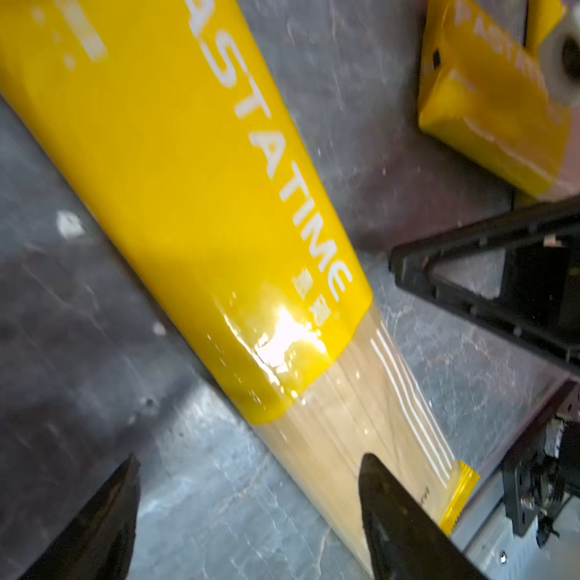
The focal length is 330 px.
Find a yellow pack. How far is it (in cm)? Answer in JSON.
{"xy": [138, 87], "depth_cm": 9.3}
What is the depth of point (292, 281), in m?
0.120
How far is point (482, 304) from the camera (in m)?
0.131
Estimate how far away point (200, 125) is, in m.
0.101
